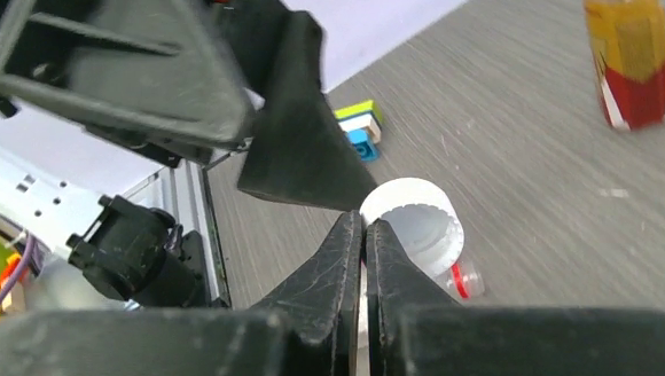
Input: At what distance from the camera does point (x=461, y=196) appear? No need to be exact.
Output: About 0.49 m.
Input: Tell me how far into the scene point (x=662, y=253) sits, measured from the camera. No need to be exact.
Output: About 0.36 m.
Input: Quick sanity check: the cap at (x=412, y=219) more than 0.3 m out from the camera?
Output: No.
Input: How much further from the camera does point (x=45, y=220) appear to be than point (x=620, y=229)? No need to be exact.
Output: About 0.08 m.
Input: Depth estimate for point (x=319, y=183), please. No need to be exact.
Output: About 0.22 m.
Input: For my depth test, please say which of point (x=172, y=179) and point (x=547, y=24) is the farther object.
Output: Point (x=172, y=179).
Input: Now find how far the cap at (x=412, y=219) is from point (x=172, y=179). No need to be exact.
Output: About 0.72 m.
